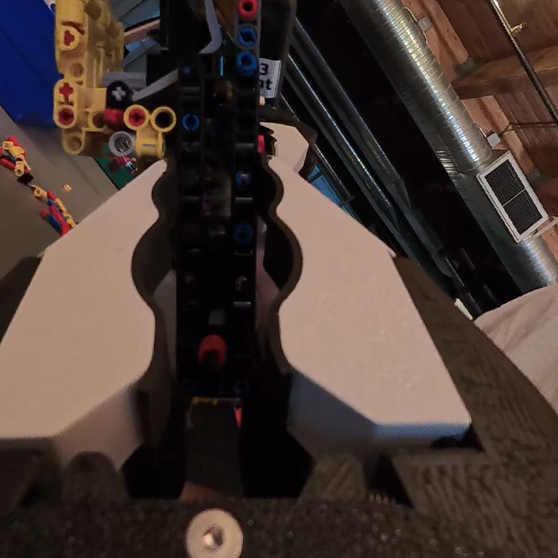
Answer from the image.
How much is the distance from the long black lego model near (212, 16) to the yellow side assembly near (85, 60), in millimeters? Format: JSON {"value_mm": 41}
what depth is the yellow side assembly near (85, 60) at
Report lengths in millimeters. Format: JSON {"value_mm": 127}
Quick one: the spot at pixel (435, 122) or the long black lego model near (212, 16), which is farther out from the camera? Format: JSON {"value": "spot at pixel (435, 122)"}
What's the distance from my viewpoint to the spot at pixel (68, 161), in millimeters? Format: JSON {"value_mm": 574}
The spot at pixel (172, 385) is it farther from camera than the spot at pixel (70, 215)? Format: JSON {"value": false}
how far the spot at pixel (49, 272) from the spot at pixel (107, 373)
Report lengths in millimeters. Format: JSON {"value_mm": 27}
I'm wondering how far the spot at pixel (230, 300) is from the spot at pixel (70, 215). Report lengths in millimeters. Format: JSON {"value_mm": 357}
